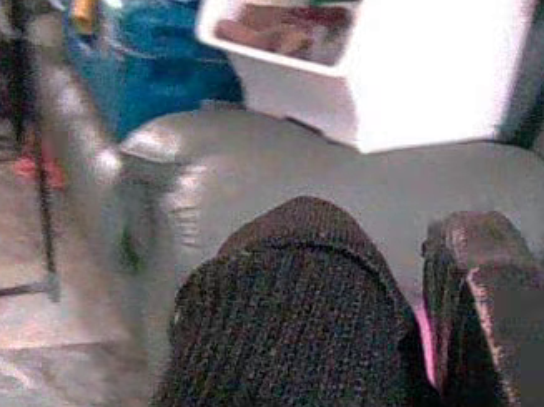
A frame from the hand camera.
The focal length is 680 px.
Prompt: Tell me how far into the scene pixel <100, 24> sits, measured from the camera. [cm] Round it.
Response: around 116 centimeters

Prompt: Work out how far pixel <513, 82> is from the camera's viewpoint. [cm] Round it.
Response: around 101 centimeters

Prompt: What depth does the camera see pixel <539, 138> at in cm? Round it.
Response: around 100 centimeters

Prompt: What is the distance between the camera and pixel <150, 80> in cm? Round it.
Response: around 107 centimeters

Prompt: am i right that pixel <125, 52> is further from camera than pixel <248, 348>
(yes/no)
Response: yes

